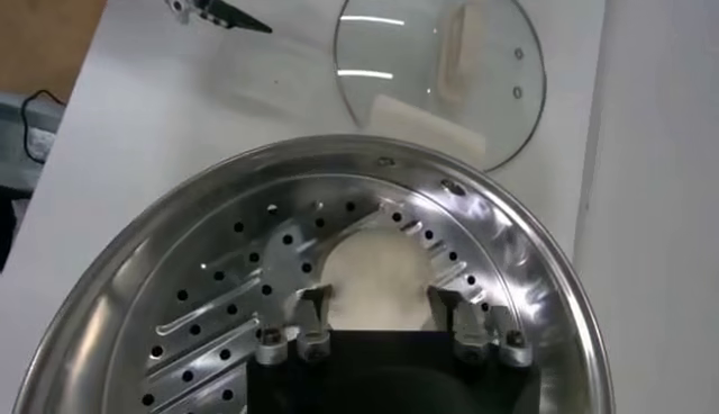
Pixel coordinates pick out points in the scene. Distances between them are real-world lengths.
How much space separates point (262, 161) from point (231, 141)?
20.0 cm

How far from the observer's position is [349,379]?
131 millimetres

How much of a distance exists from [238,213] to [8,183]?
80.3 centimetres

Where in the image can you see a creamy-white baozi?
(375, 269)

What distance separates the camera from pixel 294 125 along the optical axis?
1.359 ft

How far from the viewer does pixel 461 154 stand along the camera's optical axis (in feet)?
0.793

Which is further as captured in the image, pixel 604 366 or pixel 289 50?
pixel 289 50

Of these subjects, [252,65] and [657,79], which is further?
[657,79]

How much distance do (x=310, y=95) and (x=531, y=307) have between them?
315mm

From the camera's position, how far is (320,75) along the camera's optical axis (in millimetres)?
427

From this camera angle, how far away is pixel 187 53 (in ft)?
1.304

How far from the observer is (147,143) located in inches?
14.91

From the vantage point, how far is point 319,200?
249mm

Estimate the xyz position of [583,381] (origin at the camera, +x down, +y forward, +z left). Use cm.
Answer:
(10.6, 22.3, -13.5)

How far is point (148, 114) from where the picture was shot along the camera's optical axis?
0.382 metres

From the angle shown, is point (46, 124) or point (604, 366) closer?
point (604, 366)

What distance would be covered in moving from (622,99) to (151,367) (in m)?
0.627

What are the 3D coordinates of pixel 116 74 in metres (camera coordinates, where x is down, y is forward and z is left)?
(-0.139, 0.380, 0.258)
